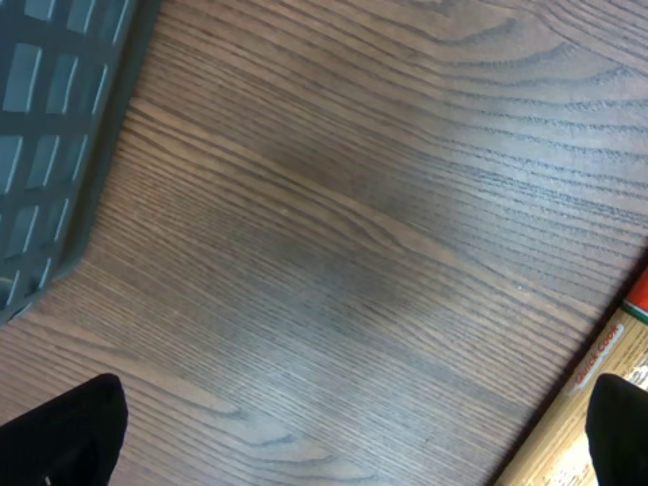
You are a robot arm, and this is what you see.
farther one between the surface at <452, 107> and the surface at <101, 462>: the surface at <452, 107>
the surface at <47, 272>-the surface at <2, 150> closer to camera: the surface at <2, 150>
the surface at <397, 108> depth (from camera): 24.4 centimetres
